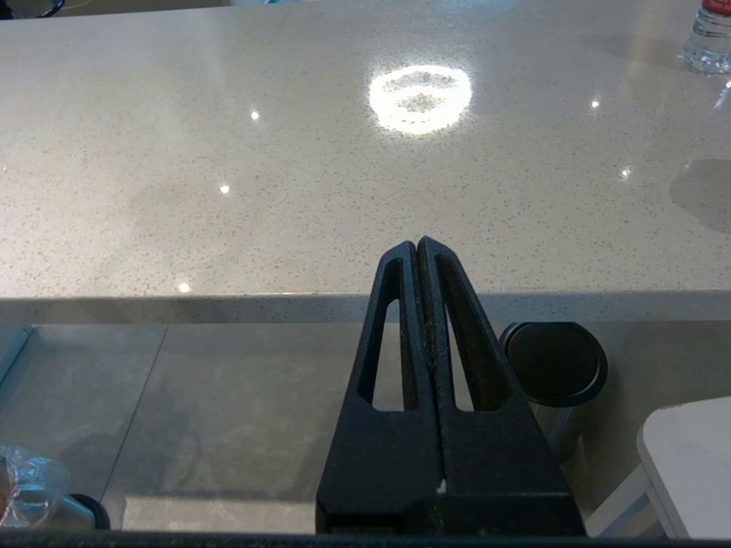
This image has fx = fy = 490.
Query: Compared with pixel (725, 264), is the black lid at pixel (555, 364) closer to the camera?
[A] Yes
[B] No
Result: [B]
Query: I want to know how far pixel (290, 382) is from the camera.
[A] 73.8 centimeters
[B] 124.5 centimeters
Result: [B]
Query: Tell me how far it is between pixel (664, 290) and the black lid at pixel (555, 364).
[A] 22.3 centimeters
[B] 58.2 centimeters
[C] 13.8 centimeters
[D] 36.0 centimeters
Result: [B]
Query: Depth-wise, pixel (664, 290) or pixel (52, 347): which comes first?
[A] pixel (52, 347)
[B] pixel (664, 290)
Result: [B]
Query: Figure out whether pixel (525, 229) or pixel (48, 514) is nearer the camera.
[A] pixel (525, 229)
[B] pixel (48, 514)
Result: [A]
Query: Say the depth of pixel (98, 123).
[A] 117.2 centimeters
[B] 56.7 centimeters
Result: [B]
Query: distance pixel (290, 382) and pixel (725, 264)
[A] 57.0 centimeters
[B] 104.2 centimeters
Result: [B]
